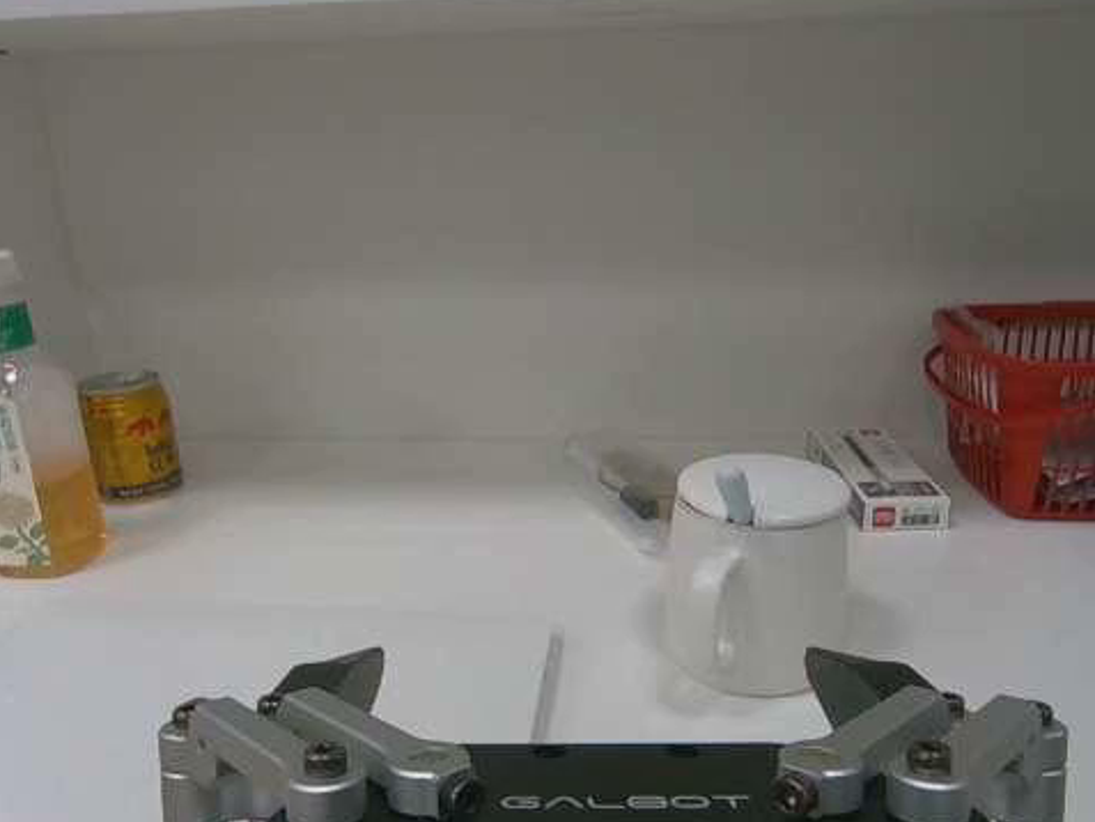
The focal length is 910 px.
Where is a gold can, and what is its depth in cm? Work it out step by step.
Position in the image: (129, 435)
Opposite edges: (119, 373), (142, 497)
Size in pixels = √((142 − 119)² + (497 − 373)²) = 126 px
Physical size ≈ 9.5 cm
Distance = focal length × physical size ÷ size in pixels = 910 × 9.5 ÷ 126 = 68.6 cm
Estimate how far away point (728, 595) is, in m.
0.424
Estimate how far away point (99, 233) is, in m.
0.763
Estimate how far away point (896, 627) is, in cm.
49.8
